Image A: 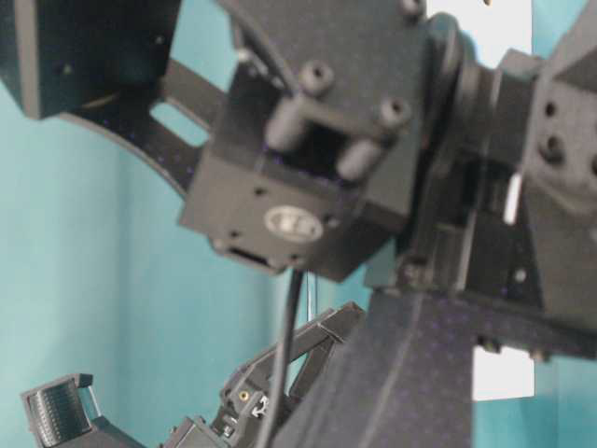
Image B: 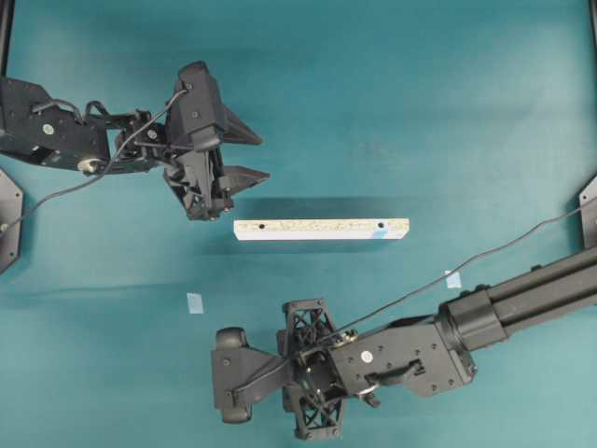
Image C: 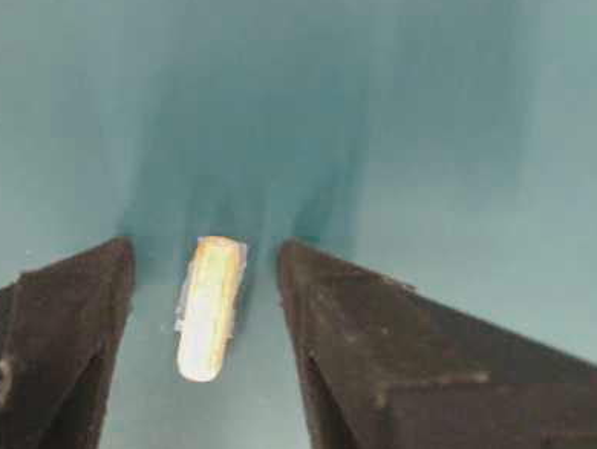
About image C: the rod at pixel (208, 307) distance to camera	0.16 metres
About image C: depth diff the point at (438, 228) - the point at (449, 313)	0.06 metres
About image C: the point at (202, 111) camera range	0.16 metres
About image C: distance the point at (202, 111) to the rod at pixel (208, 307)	0.03 metres
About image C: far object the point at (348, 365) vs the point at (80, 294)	The point at (80, 294)
